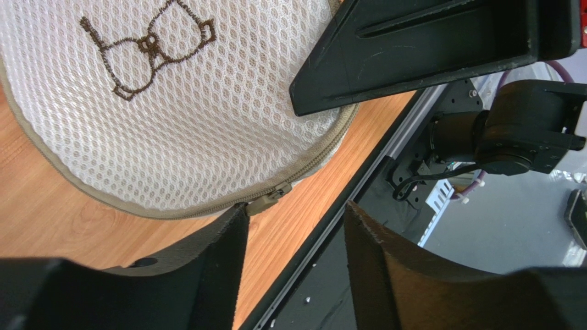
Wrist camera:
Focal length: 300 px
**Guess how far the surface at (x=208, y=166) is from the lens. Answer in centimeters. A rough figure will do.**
roughly 15 centimeters

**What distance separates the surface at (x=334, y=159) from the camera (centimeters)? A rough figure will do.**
roughly 33 centimeters

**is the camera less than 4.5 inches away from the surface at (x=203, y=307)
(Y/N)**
Y

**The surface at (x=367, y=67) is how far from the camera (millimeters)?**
roughly 109 millimeters

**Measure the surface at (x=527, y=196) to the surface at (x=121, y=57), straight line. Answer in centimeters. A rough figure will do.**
roughly 63 centimeters

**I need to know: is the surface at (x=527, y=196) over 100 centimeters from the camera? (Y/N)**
N

